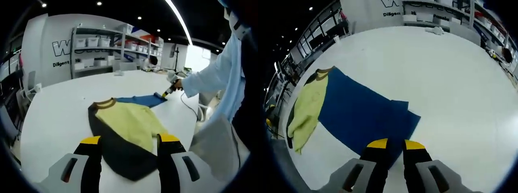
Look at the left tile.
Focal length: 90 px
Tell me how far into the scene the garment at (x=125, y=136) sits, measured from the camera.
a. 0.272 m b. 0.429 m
a. 0.272 m
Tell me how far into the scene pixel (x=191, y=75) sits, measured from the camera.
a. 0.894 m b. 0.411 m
b. 0.411 m
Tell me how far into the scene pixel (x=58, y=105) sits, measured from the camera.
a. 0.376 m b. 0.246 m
a. 0.376 m
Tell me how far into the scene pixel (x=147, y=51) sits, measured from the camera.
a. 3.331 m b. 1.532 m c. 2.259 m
a. 3.331 m
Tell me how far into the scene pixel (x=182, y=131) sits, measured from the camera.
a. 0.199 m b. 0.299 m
b. 0.299 m
